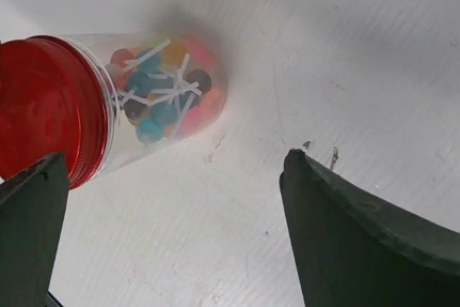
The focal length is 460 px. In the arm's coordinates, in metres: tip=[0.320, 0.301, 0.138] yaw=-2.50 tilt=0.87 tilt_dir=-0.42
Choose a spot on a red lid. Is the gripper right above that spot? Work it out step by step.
Red lid: pixel (37, 80)
Where the gripper would land: (288, 109)
Error right in the picture ≈ -0.057 m
Error up in the picture ≈ 0.024 m
Picture right, in the arm's axes = (cos(yaw), sin(yaw)) = (cos(-2.50), sin(-2.50)) = (-0.801, -0.598)
Picture up, in the arm's axes = (-sin(yaw), cos(yaw)) = (0.598, -0.801)
Move = error right · picture right + error up · picture up = -0.057 · (-0.801, -0.598) + 0.024 · (0.598, -0.801) = (0.060, 0.015) m
Goal = tip + move = (0.320, 0.301) + (0.060, 0.015) = (0.380, 0.316) m
Length of the move = √(0.060² + 0.015²) = 0.062 m
Lined up (within 0.02 m)? 0.062 ≥ 0.02, so no
